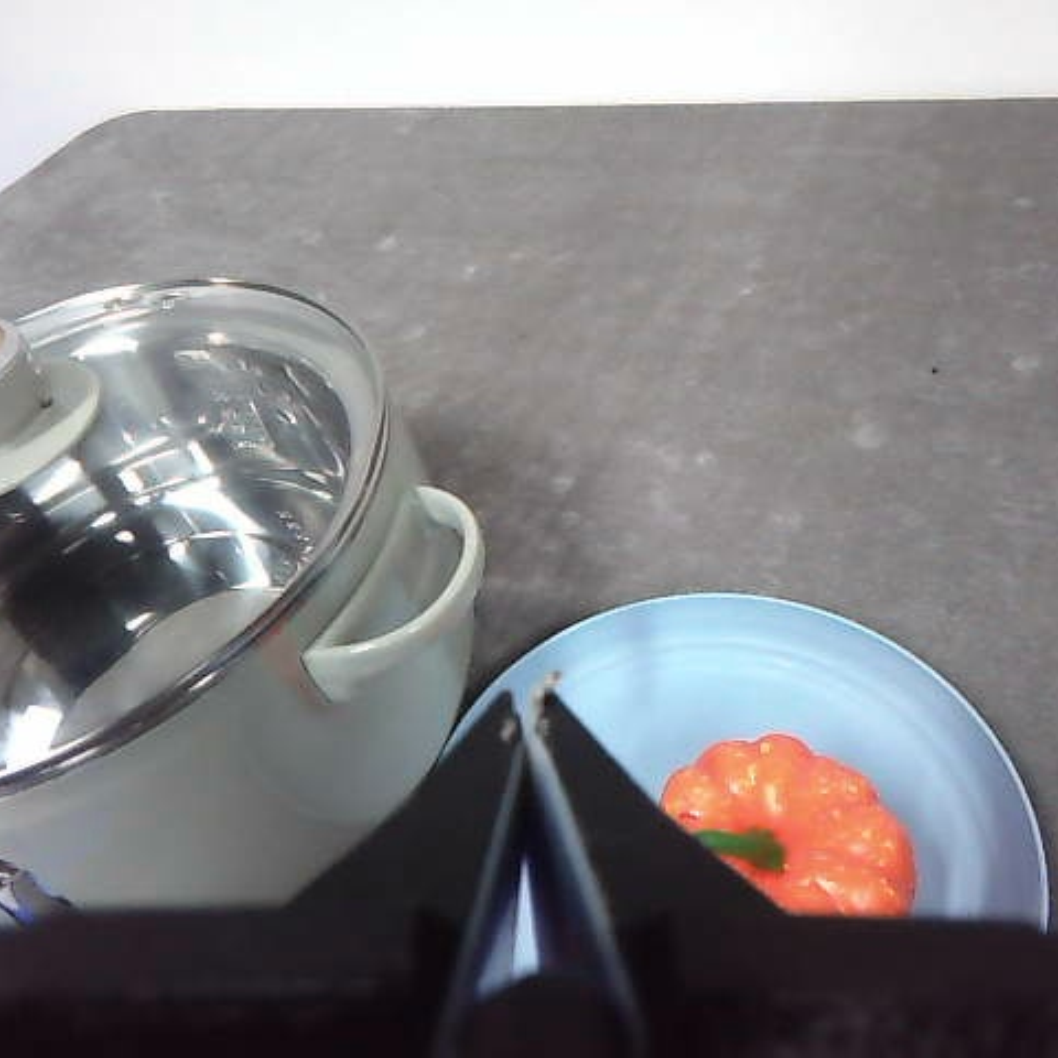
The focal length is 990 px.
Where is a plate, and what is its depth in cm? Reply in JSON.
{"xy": [677, 673], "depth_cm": 38.9}
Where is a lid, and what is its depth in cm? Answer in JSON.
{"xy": [76, 501], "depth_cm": 41.2}
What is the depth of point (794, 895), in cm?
27.4
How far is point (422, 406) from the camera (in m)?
0.549
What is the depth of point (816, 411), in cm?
48.3
